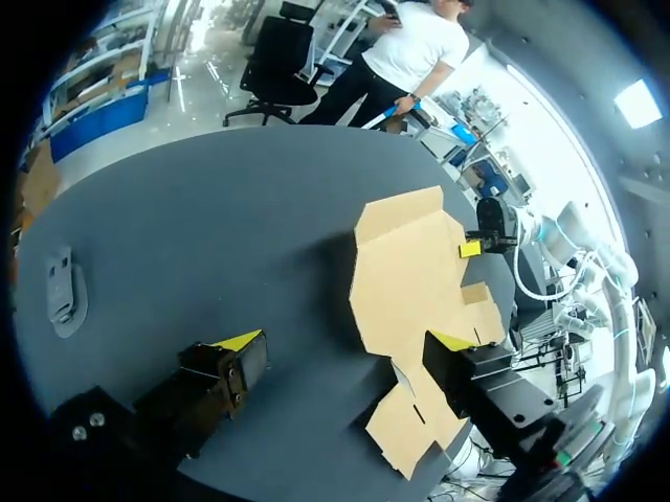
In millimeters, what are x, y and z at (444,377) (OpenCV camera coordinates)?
(45, 54, 83)

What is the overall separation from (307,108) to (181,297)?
239.4 centimetres

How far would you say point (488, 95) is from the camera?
2.673 metres

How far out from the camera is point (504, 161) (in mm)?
2934

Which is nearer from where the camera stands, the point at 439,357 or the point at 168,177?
the point at 439,357

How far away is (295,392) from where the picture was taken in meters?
0.193

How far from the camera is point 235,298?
209mm

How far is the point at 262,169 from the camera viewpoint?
0.993 ft

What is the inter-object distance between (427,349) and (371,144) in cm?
52.8

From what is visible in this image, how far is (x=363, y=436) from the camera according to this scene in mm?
197

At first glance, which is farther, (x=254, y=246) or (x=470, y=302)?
(x=470, y=302)

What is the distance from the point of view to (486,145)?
119.23 inches

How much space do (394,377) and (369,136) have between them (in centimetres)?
56.1

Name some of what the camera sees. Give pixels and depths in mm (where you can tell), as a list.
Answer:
- grey metal phone stand (60,289)
- box (415,282): 272 mm

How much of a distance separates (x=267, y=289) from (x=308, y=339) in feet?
0.234

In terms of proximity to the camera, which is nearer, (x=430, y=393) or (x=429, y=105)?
(x=430, y=393)

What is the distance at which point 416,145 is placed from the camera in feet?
2.259

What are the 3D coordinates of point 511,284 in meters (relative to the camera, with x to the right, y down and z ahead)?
(0.587, 0.093, 0.610)
